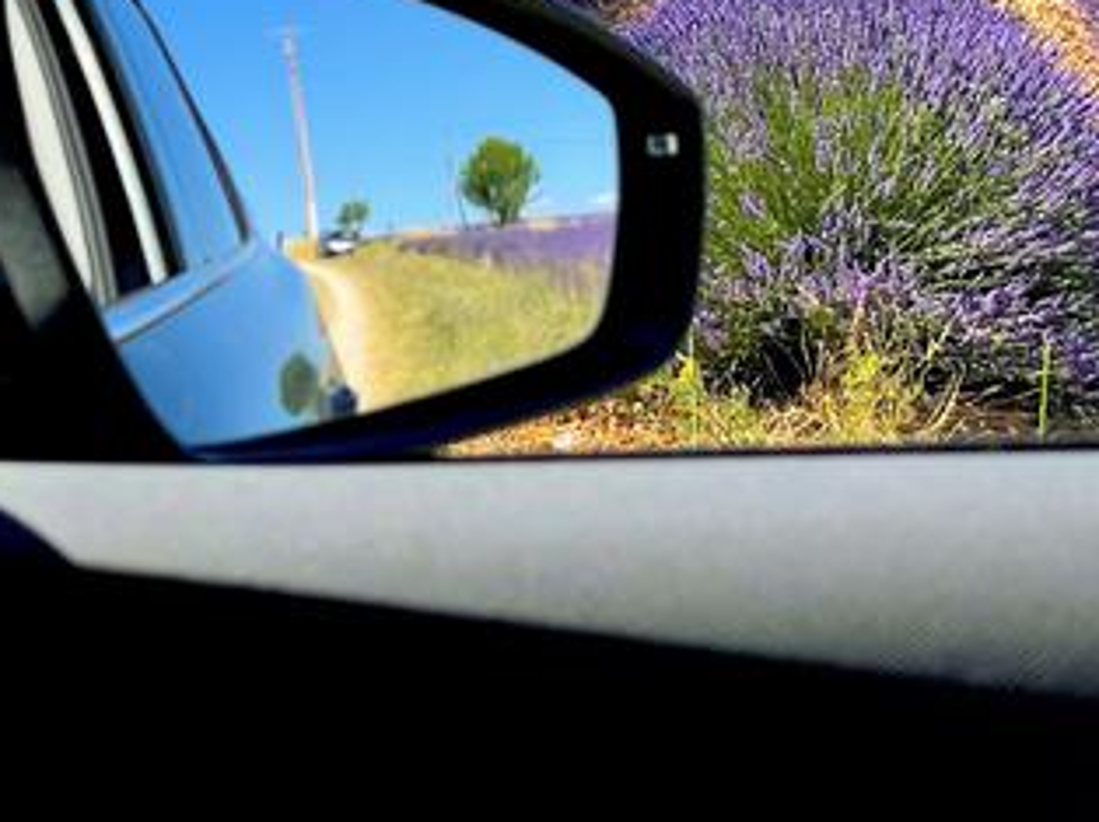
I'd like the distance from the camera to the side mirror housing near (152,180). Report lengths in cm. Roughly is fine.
74 centimeters
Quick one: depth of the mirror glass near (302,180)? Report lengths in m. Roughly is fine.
0.72 meters
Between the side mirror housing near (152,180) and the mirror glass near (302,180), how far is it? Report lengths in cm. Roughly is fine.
4 centimeters
